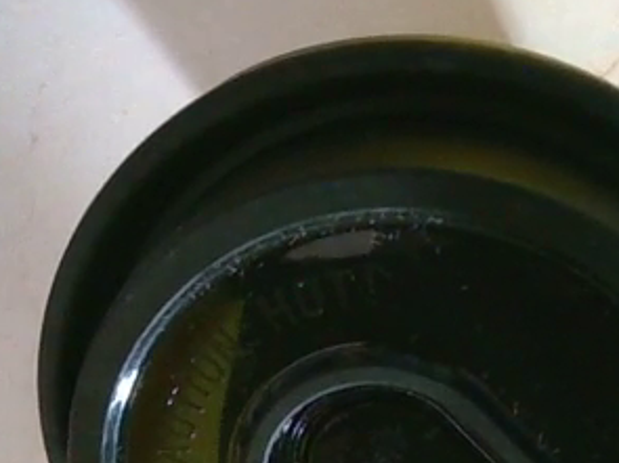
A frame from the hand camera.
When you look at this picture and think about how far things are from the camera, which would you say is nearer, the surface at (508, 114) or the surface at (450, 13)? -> the surface at (508, 114)
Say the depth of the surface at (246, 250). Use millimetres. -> 75 mm
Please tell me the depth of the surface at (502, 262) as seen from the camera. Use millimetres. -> 73 mm
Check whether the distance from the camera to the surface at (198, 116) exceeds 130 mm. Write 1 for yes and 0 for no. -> 0
